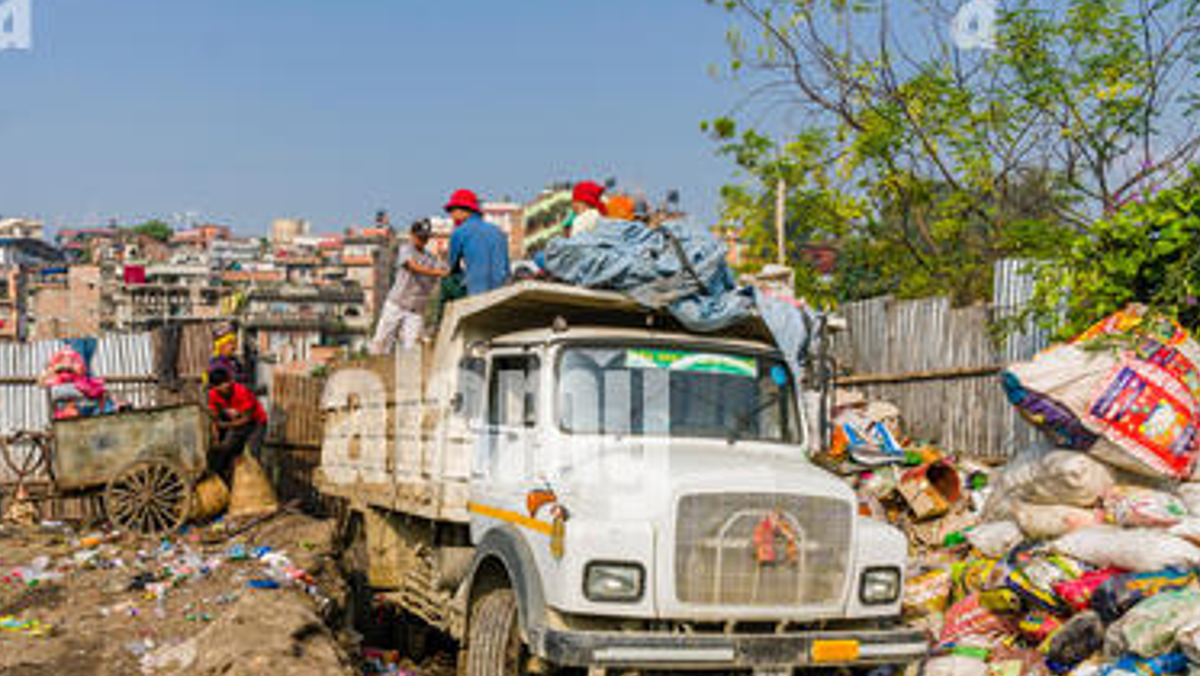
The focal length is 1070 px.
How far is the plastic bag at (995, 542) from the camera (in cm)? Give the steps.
Edge pixels: (968, 539), (1024, 539)
Physical span: about 36.4 cm
Apparent span = 1024 - 968 = 56 px
Distance from the camera = focal length * physical span / apparent span = 1070 * 36.4 / 56 = 695.5 cm
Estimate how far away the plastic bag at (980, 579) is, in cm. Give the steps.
Edge pixels: (951, 572), (1001, 572)
Physical span: about 31.8 cm
Apparent span = 1001 - 951 = 50 px
Distance from the camera = focal length * physical span / apparent span = 1070 * 31.8 / 50 = 680.5 cm
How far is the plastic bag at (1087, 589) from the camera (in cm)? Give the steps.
Edge pixels: (1061, 602), (1123, 572)
Physical span: about 37.6 cm
Apparent span = sqrt((1123 - 1061)^2 + (602 - 572)^2) = 69 px
Distance from the camera = focal length * physical span / apparent span = 1070 * 37.6 / 69 = 583.1 cm
